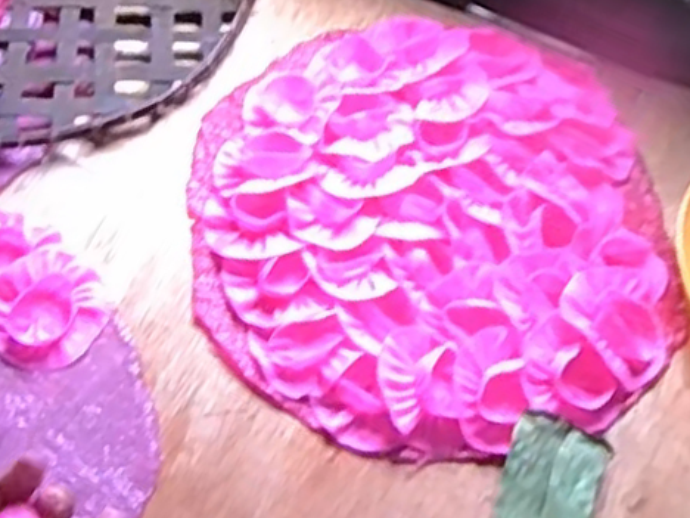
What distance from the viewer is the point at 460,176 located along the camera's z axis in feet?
2.198

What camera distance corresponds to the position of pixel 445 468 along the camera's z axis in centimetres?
59.6

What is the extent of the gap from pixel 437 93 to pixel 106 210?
0.255 metres

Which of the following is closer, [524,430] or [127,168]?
[524,430]

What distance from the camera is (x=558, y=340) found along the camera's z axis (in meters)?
0.627

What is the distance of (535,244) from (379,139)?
12.8cm

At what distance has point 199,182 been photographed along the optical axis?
65.3 cm

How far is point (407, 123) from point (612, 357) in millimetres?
209

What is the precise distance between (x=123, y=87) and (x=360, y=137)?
0.586 ft

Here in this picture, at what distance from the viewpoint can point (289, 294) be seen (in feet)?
2.023

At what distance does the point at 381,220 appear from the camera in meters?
0.642

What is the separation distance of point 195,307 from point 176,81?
0.591 ft

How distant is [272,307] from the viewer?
24.17 inches

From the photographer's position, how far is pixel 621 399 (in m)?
0.631

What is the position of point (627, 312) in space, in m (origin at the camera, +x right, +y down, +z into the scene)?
(0.176, 0.034, 0.639)

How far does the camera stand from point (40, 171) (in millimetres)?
641

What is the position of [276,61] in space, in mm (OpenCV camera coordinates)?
(-55, -152, 716)

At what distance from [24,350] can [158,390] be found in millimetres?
91

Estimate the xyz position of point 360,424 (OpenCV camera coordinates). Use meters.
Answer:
(0.008, 0.104, 0.593)
